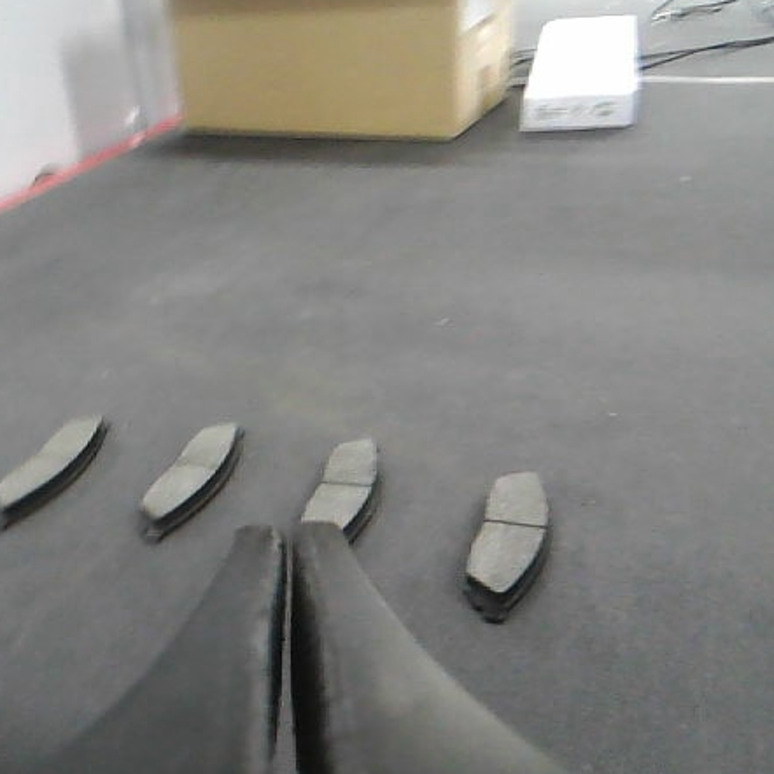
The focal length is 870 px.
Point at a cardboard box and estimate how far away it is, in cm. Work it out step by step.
Location: (281, 56)
Endpoints: (177, 58), (510, 58)
Size in pixels = 510 - 177 = 333 px
Physical size ≈ 50.3 cm
Distance = focal length · physical size / size in pixels = 870 · 50.3 / 333 = 131.4 cm
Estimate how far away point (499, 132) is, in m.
1.196
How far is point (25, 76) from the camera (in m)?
1.233
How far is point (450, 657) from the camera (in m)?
0.417
